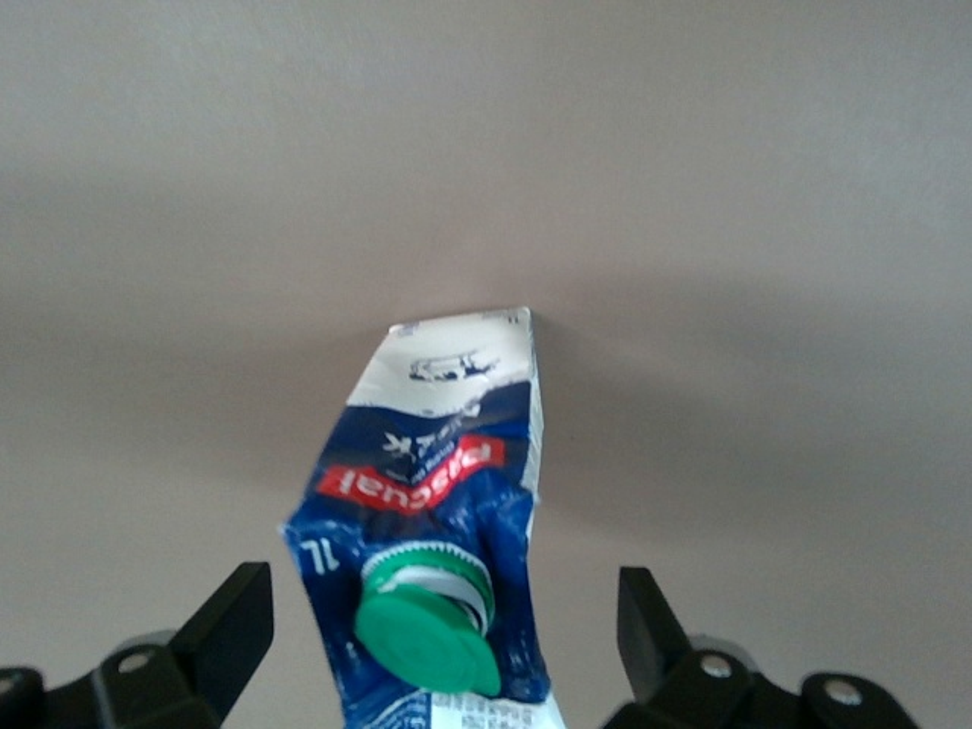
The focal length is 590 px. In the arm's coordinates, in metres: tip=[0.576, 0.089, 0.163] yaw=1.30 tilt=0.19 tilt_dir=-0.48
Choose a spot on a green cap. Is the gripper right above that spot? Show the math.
Green cap: at (430, 623)
Going straight down, the gripper lands at: (451, 580)
Gap right in the image ≈ -0.001 m
Gap up in the image ≈ 0.014 m (measured in the arm's xy plane; from this camera angle, the point appears below the landing spot)
Image right, in the arm's axes = (cos(yaw), sin(yaw)) = (cos(1.30), sin(1.30)) = (0.267, 0.964)
Image up, in the arm's axes = (-sin(yaw), cos(yaw)) = (-0.964, 0.267)
Move = gap right · image right + gap up · image up = -0.001 · (0.267, 0.964) + 0.014 · (-0.964, 0.267) = (-0.014, 0.003) m
New position = tip + move = (0.576, 0.089) + (-0.014, 0.003) = (0.562, 0.092) m
Distance to move = √((-0.014)² + 0.003²) = 0.014 m
Lined up (within 0.02 m)? 0.014 < 0.02, so yes
